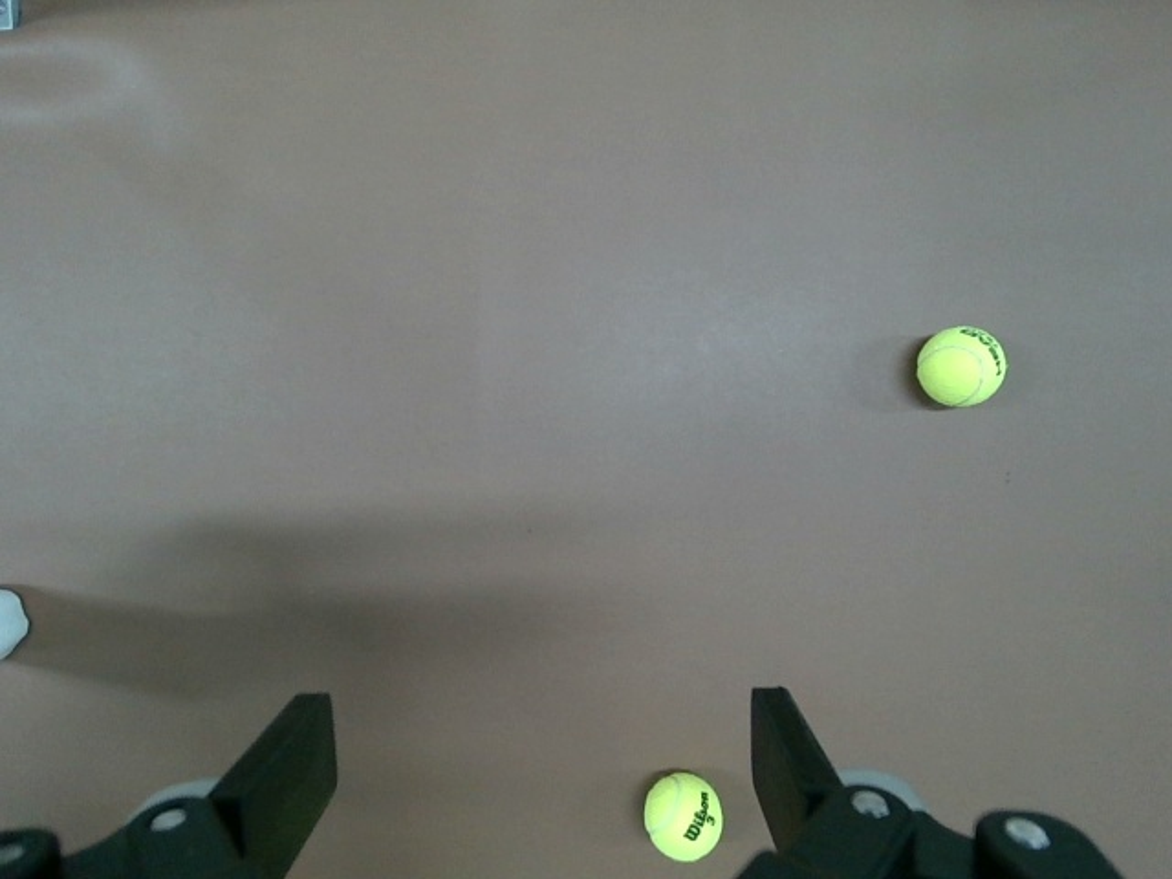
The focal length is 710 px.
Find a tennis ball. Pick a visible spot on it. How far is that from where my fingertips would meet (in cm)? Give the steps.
Where the fingertips would meet: at (543, 700), depth ≈ 16.4 cm
Tennis ball: at (682, 810), depth ≈ 59.8 cm
Ahead = object depth - fingertip depth = 59.8 - 16.4 = 43.4 cm
Right of the fingertips ≈ 8.9 cm
Down from the fingertips ≈ 25.3 cm
Distance = √(ahead² + right² + down²) = √(43.4² + 8.9² + 25.3²) = 51.0 cm
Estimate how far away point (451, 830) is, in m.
0.659
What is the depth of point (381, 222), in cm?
62.7
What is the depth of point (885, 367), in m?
0.624
